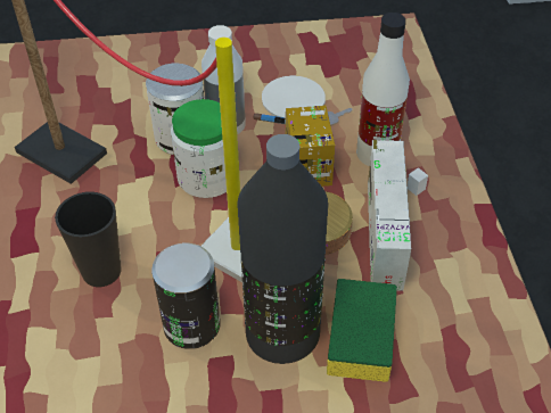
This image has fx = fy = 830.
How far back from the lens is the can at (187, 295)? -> 88.6 cm
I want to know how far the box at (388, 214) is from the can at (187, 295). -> 26.4 cm
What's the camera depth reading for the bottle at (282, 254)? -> 80.0 cm
